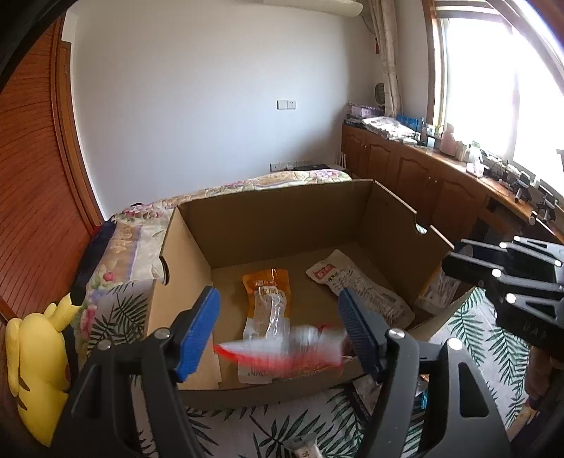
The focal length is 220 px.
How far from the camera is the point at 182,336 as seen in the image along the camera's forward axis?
6.9 cm

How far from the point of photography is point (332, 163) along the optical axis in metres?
2.153

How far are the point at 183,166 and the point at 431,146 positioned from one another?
2049mm

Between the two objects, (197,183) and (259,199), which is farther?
(197,183)

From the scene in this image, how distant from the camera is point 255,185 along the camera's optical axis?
1.159 metres

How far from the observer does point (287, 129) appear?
1816 mm

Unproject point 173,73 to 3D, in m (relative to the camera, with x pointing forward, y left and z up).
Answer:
(1.202, 0.849, 1.272)

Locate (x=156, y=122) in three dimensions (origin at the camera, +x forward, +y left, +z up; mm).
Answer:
(1394, 1025, 920)

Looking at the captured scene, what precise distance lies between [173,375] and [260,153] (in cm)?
198.9

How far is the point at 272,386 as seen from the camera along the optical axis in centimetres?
10.5

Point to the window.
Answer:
(494,70)

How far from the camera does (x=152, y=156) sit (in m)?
1.547

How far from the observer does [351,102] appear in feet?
5.888

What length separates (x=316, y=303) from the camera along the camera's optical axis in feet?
0.927

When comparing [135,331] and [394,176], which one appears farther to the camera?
[394,176]

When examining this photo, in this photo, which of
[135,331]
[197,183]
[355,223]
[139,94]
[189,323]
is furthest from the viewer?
[197,183]

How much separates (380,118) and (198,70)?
1553 millimetres

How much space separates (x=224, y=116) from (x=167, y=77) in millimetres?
624
